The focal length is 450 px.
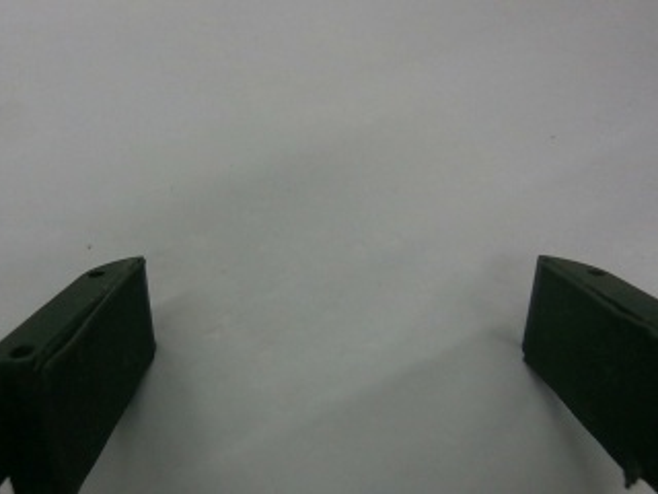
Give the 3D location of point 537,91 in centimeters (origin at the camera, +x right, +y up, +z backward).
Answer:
(6.7, 5.0, -14.8)

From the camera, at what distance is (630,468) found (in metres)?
0.071

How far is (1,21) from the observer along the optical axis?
0.490 feet

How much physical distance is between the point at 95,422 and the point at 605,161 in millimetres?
146

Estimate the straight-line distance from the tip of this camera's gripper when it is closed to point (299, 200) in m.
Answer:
0.024

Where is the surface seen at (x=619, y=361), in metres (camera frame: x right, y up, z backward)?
(0.045, -0.018, -0.072)

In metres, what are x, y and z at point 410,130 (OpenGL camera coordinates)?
(0.024, 0.035, -0.136)

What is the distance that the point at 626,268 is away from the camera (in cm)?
11.9

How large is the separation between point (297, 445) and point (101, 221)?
74 millimetres

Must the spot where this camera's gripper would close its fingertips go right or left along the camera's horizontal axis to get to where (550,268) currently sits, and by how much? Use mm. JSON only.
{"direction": "right", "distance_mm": 38}

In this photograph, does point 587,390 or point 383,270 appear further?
point 383,270

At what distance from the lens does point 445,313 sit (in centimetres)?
10.9

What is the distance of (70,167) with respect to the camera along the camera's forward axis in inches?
4.77

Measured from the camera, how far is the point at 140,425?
92 millimetres

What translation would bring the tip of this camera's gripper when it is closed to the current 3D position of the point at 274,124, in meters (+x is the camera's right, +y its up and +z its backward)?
(-0.020, 0.044, -0.020)

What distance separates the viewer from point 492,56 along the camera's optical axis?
155mm

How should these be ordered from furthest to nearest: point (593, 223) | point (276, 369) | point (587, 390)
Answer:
point (593, 223), point (276, 369), point (587, 390)

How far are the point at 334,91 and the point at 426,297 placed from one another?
0.073 m

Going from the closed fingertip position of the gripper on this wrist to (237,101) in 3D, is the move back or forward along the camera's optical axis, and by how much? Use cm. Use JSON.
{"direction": "forward", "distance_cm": 2.4}

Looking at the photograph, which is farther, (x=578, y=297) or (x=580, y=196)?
(x=580, y=196)

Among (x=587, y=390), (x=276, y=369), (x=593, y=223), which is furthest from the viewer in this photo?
(x=593, y=223)

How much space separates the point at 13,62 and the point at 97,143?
0.049m

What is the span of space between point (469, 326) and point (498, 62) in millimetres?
96

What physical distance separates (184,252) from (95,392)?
4.9 centimetres

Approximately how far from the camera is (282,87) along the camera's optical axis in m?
0.142

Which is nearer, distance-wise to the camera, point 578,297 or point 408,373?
point 578,297

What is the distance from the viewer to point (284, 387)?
9.8 cm
